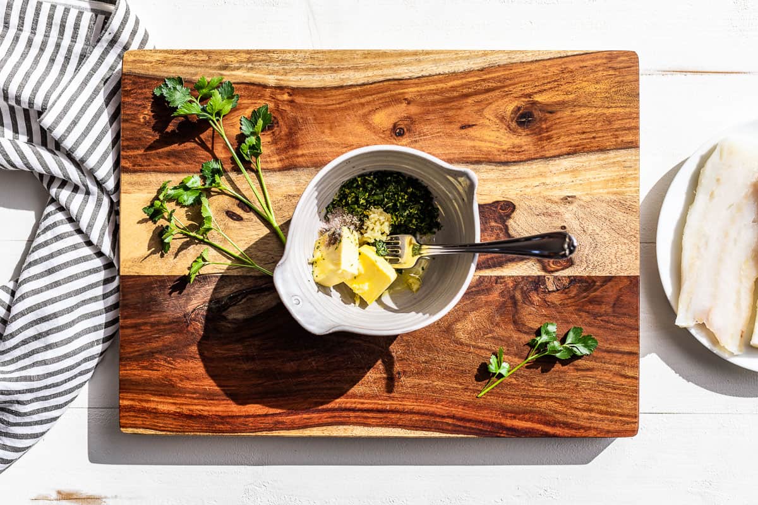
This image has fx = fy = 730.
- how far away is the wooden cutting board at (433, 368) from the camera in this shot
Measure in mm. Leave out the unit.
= 611
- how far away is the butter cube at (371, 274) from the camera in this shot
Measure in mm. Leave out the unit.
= 550
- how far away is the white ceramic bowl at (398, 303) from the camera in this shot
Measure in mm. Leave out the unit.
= 573
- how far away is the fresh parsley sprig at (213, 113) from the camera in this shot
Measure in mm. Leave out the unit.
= 590
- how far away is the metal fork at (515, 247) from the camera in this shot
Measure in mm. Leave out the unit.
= 505
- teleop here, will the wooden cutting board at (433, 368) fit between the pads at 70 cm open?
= yes
